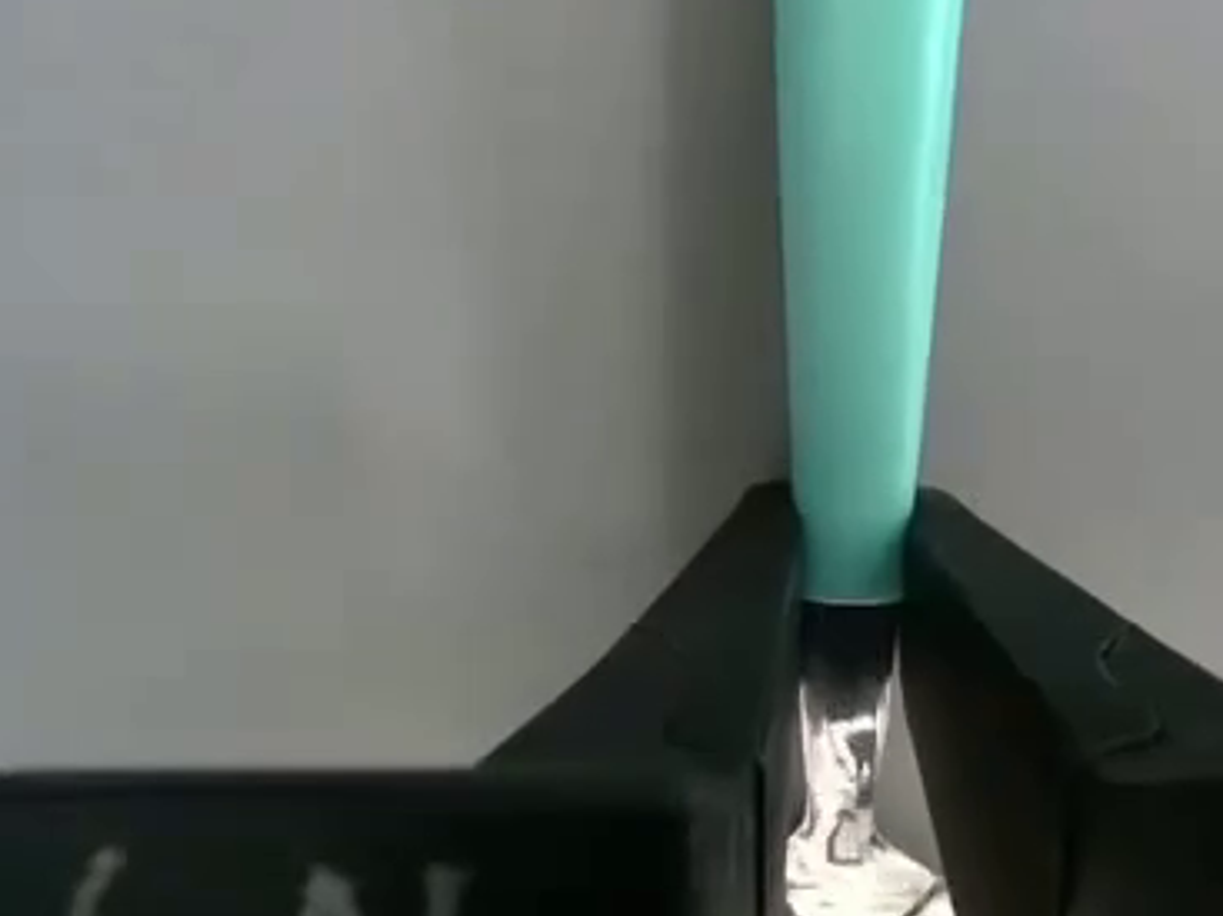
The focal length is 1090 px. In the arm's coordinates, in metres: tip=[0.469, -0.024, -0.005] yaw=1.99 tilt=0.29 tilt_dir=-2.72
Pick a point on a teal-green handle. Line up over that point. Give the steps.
Teal-green handle: at (871, 104)
Going straight down, the gripper lands at: (869, 544)
Gap right in the picture ≈ -0.003 m
Gap up in the picture ≈ 0.040 m
Picture right, in the arm's axes = (cos(yaw), sin(yaw)) = (cos(1.99), sin(1.99)) = (-0.407, 0.913)
Picture up, in the arm's axes = (-sin(yaw), cos(yaw)) = (-0.913, -0.407)
Move = gap right · picture right + gap up · picture up = -0.003 · (-0.407, 0.913) + 0.040 · (-0.913, -0.407) = (-0.035, -0.019) m
Goal = tip + move = (0.469, -0.024) + (-0.035, -0.019) = (0.434, -0.043) m
Distance to move = √((-0.035)² + (-0.019)²) = 0.040 m
Lined up before the move (within 0.02 m)? 0.040 ≥ 0.02, so no
